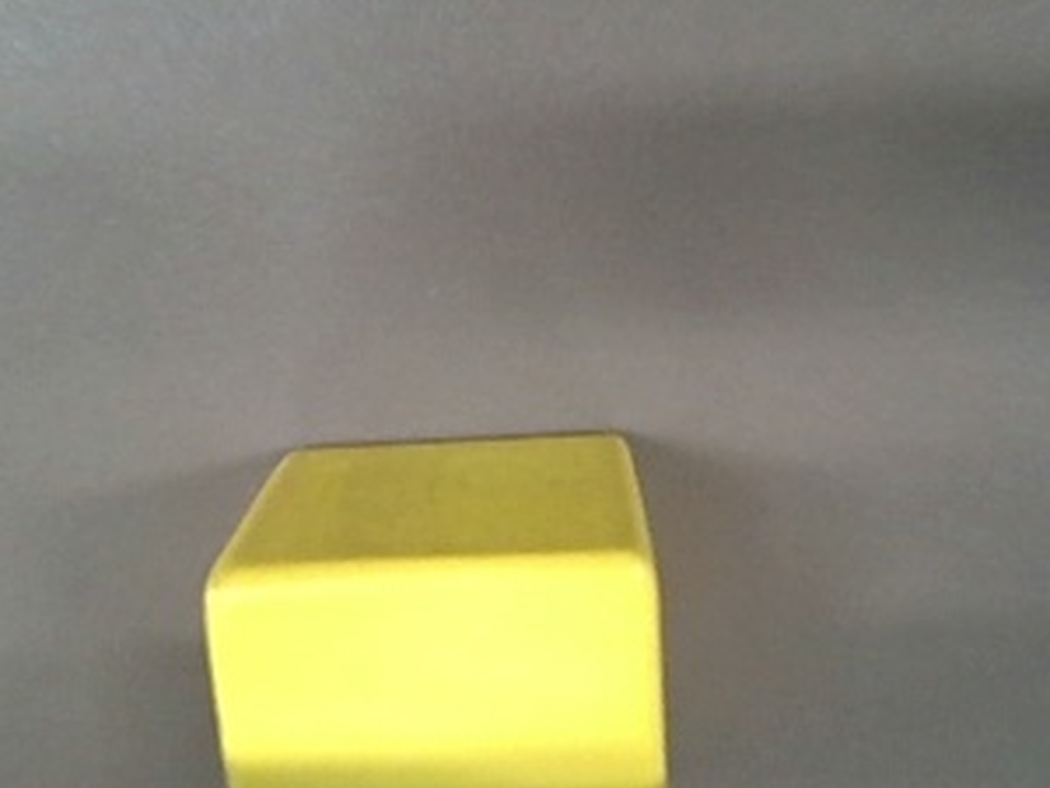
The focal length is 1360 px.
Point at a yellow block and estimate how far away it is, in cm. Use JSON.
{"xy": [432, 611], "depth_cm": 14.9}
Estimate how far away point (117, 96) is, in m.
0.183
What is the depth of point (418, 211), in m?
0.185
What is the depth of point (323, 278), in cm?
18.7
